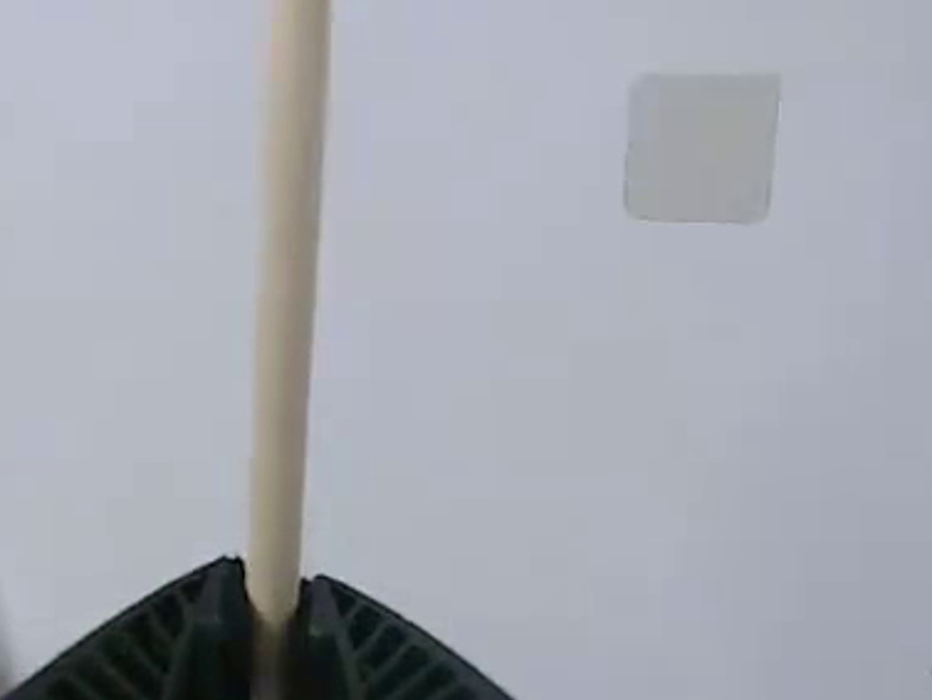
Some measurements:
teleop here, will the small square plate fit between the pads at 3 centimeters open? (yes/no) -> No
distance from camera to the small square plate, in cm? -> 42.7
